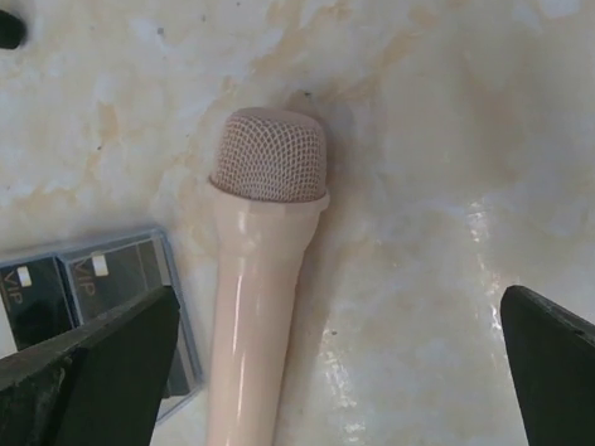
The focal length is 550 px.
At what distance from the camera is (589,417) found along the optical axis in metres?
0.091

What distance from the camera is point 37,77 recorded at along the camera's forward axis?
0.311 m

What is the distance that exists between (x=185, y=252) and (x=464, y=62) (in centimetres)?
16.5

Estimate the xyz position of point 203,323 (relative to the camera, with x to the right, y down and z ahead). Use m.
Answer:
(-0.048, 0.052, 0.289)

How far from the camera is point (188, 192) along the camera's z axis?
27.8 centimetres

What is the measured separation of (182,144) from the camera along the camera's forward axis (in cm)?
27.4

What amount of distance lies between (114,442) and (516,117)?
0.554ft

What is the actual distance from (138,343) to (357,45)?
152 mm

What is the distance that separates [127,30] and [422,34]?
5.89 inches

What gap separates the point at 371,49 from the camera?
0.220 metres

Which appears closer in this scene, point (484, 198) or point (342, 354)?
point (484, 198)

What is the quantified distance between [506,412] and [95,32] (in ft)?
0.876

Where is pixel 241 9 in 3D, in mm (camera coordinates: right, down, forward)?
(-24, -95, 245)

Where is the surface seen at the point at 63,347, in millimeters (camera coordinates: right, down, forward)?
(-41, 22, 101)

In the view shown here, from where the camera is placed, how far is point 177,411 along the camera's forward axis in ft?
1.016

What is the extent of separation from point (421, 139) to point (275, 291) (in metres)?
0.086

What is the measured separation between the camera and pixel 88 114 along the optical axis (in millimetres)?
299

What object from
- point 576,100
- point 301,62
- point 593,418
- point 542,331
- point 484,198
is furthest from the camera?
point 301,62

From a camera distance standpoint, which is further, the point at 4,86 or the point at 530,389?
the point at 4,86

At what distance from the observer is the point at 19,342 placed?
0.352 metres

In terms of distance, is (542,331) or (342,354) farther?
(342,354)

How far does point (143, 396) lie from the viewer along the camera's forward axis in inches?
4.96

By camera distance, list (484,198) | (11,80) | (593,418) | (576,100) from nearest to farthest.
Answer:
(593,418) → (576,100) → (484,198) → (11,80)
